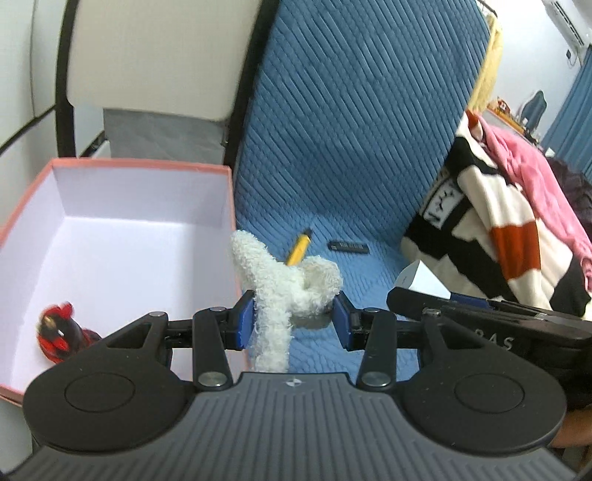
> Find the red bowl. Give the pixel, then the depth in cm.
No red bowl in view.
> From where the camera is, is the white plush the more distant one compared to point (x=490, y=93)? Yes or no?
No.
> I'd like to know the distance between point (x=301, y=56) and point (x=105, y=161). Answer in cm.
31.4 centimeters.
